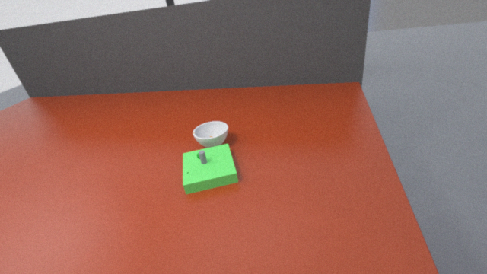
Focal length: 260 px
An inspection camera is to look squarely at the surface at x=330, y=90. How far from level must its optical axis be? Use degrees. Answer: 90°
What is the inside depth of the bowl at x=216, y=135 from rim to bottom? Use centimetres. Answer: 3.7 cm
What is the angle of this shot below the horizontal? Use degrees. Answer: 30°
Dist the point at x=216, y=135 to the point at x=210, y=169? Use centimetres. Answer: 15.9 cm
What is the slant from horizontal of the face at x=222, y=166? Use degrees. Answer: 0°
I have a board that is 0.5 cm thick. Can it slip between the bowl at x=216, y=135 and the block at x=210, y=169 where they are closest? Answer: Yes
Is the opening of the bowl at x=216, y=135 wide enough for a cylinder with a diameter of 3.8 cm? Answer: Yes
